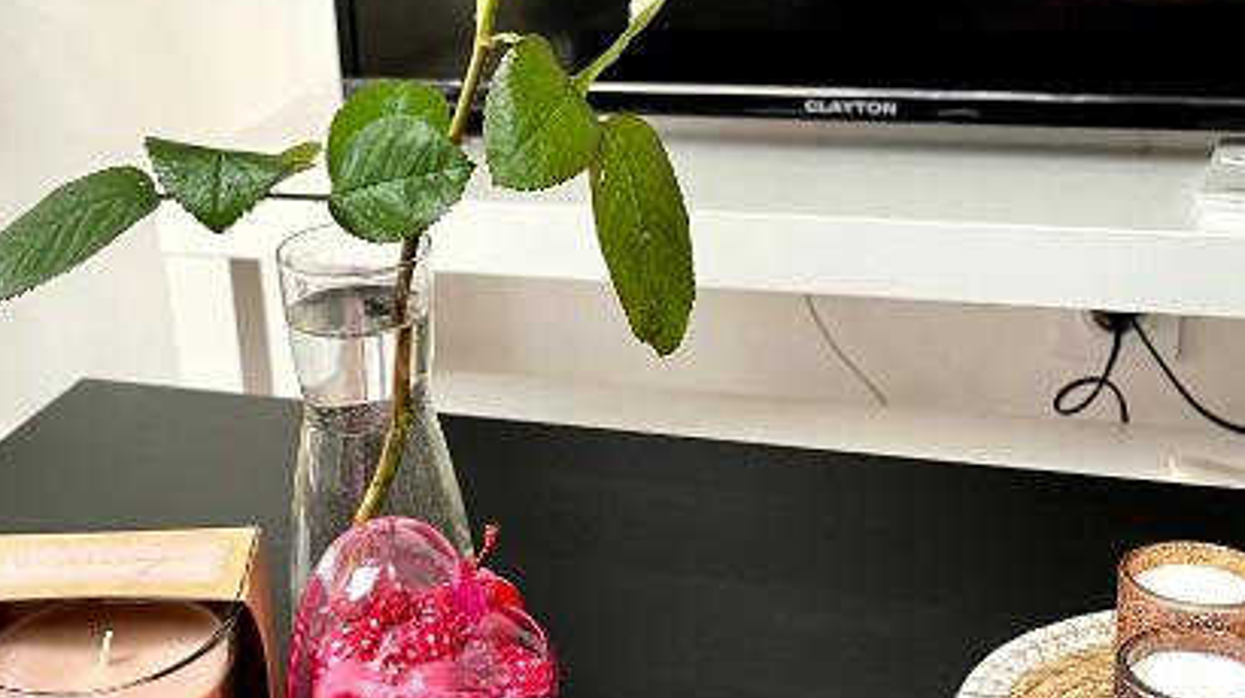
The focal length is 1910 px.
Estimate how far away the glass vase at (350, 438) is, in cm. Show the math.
Edges: (281, 245), (296, 610)
Actual span ≈ 15.3 cm
Apparent span = √((296 − 281)² + (610 − 245)²) = 365 px
Distance = focal length × actual span ÷ apparent span = 1910 × 15.3 ÷ 365 = 80.1 cm
